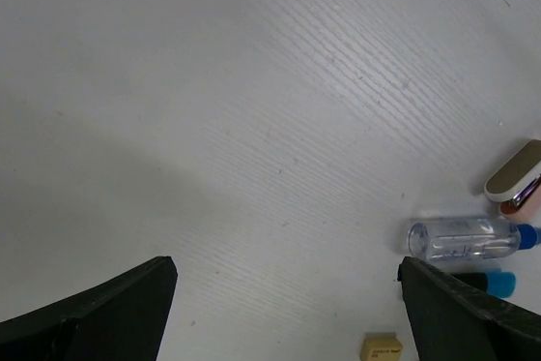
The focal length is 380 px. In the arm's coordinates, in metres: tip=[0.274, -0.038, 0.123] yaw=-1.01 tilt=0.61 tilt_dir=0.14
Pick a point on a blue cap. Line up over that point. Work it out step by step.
Blue cap: at (499, 283)
Going straight down, the gripper lands at: (246, 192)
Offset right in the image ≈ 0.216 m
Offset up in the image ≈ -0.096 m
Image right, in the arm's axes = (cos(yaw), sin(yaw)) = (cos(-1.01), sin(-1.01)) = (0.532, -0.847)
Image up, in the arm's axes = (-sin(yaw), cos(yaw)) = (0.847, 0.532)
Move = offset right × image right + offset up × image up = 0.216 × (0.532, -0.847) + (-0.096) × (0.847, 0.532) = (0.034, -0.234) m
Target = tip + move = (0.274, -0.038) + (0.034, -0.234) = (0.308, -0.272) m
Distance to move = √(0.034² + (-0.234)²) = 0.236 m
Lined up before moving (within 0.02 m)? 0.236 ≥ 0.02, so no
